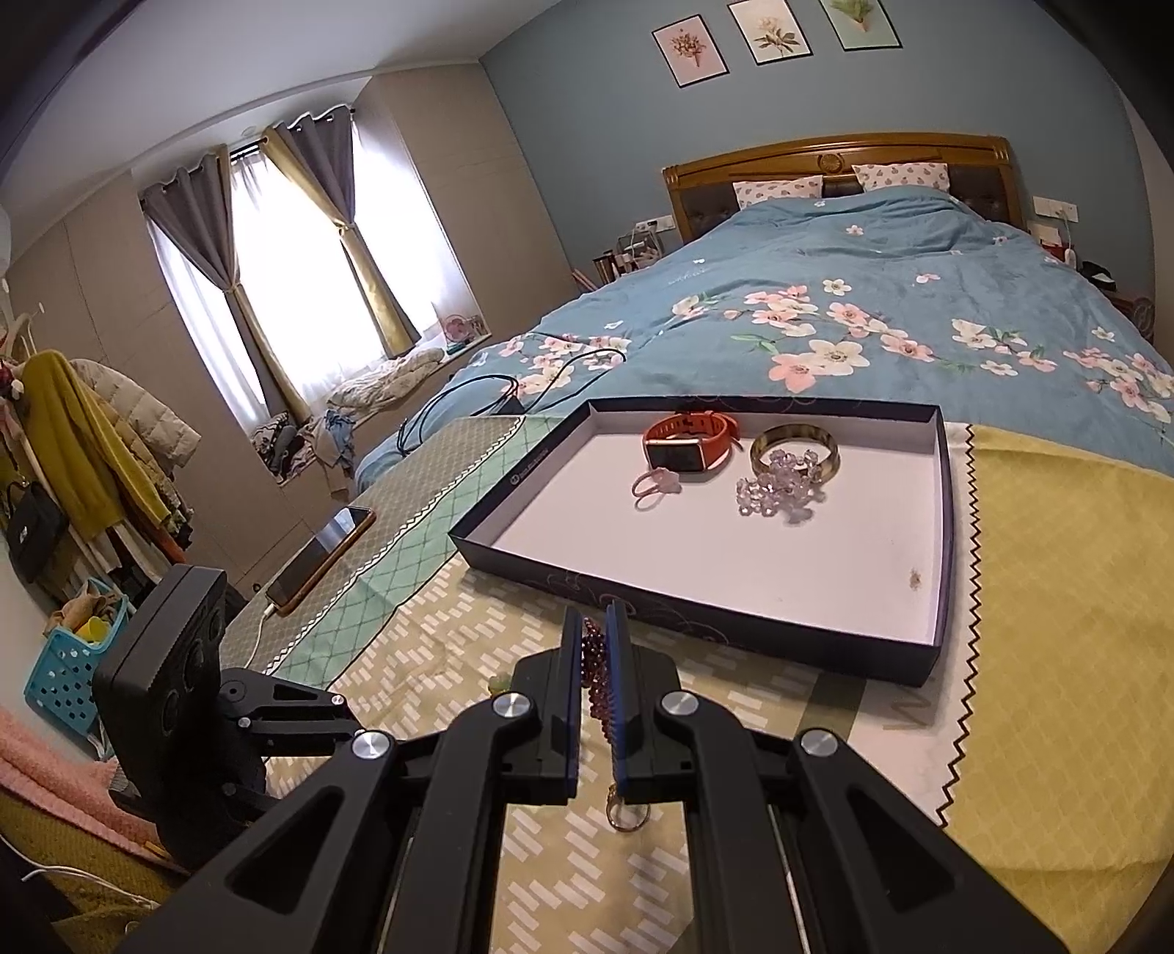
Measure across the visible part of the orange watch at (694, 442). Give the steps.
Real size ~ 7.0 cm
Opposite edges: (642, 448), (736, 439)
Size in the image = sqrt((736 - 642)**2 + (448 - 439)**2) = 94 px
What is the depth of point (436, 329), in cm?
259.9
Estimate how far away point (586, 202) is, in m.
2.373
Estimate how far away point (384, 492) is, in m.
0.506
